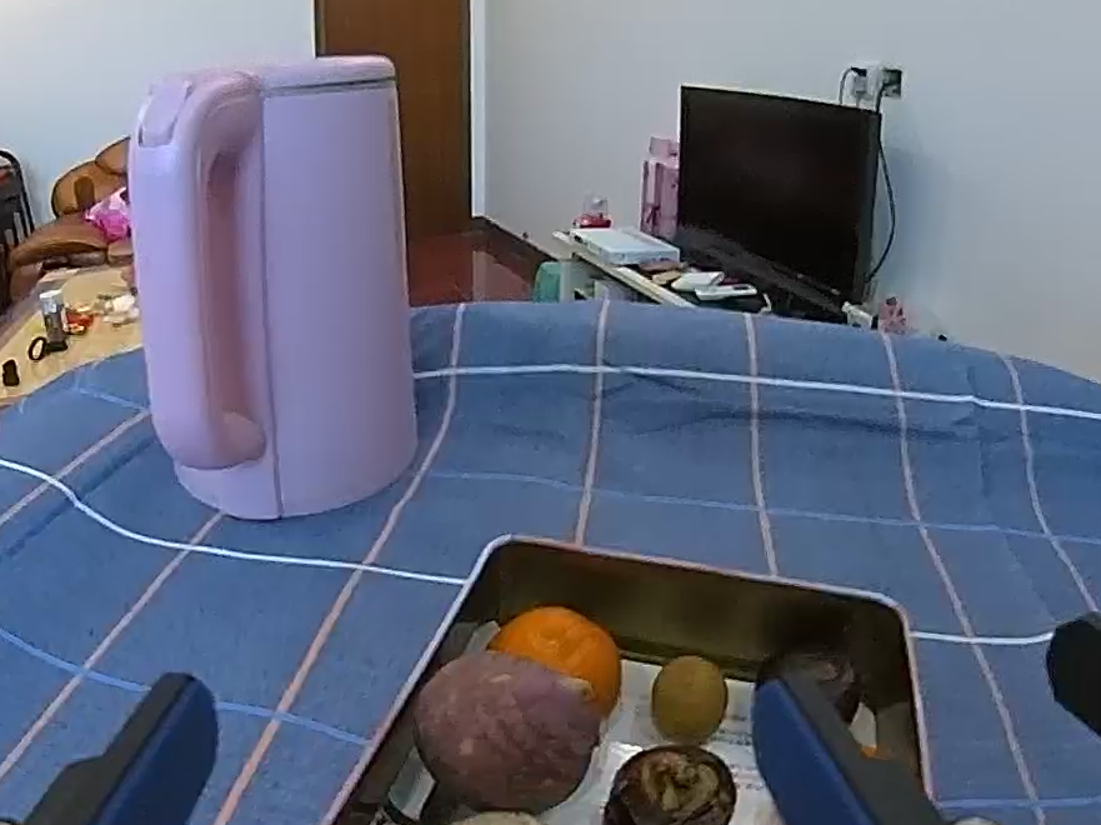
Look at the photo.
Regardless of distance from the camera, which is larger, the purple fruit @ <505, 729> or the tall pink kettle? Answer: The tall pink kettle
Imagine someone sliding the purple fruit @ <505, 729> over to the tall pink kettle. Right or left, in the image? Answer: Left
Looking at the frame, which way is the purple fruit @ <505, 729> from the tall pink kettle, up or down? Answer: Down
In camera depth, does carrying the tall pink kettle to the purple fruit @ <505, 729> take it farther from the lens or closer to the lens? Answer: Closer
